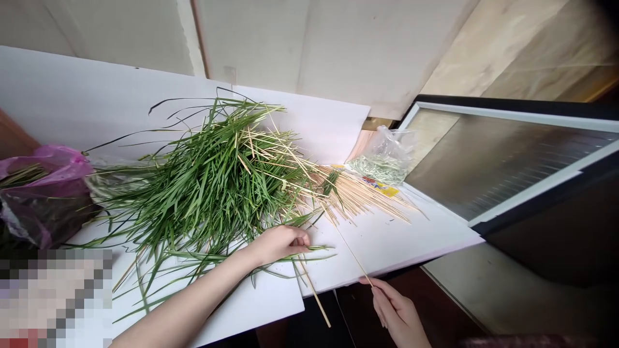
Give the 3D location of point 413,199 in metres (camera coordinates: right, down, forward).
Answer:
(0.432, 0.121, 0.604)

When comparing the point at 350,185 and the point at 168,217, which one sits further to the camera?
the point at 350,185

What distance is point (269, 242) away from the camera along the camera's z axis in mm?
268

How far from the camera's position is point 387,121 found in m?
0.817

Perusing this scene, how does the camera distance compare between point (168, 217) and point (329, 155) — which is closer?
point (168, 217)

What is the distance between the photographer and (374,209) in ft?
1.673

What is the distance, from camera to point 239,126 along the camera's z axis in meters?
0.422

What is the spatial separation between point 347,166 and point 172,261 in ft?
2.518

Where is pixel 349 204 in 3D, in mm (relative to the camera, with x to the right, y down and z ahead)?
(155, 123, 512)

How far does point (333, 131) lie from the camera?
26.36 inches

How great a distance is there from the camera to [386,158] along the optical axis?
0.649 metres

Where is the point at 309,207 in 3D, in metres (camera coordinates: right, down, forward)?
(0.019, 0.121, 0.455)

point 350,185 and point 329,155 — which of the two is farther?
point 329,155

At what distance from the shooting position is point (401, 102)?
664mm

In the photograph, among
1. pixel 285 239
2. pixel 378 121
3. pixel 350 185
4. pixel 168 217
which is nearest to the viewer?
pixel 285 239

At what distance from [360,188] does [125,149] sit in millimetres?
878

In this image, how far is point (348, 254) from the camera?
1.138 feet

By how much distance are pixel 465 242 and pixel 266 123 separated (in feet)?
2.571

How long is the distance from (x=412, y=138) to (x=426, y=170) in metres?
0.223

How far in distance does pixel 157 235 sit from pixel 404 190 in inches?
31.85

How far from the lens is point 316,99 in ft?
1.855

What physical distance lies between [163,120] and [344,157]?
0.705 m

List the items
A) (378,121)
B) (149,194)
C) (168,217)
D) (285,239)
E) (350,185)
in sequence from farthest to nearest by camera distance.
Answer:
(378,121)
(350,185)
(149,194)
(168,217)
(285,239)
